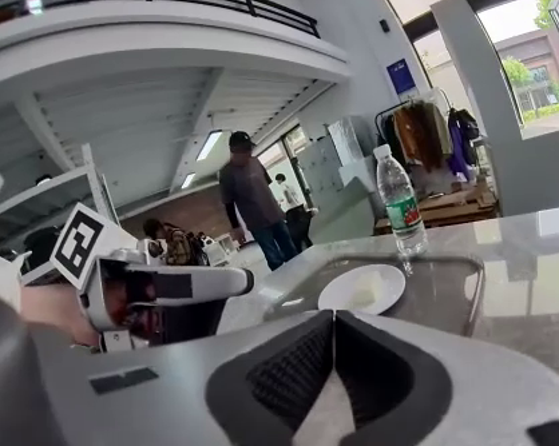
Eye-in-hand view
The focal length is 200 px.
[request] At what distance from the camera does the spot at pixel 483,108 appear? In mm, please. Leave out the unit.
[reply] 759
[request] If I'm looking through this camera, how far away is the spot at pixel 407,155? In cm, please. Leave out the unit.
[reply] 197.4
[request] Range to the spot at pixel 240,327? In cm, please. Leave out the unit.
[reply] 41.6
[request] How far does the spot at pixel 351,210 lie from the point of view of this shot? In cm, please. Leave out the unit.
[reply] 294.6
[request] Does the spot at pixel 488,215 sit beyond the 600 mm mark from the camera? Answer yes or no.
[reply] yes
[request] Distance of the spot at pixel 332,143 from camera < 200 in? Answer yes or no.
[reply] yes
